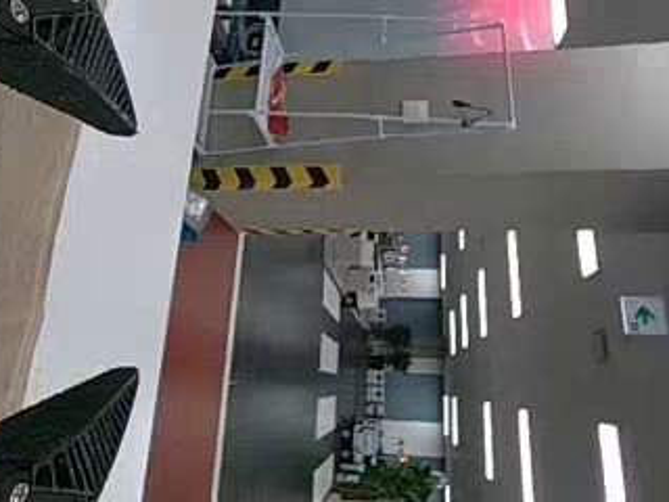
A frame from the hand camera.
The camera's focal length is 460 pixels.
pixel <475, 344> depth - 30.1 ft
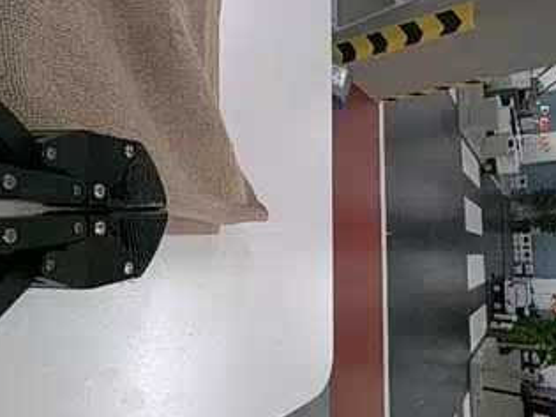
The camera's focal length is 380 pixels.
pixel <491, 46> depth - 6.7 ft
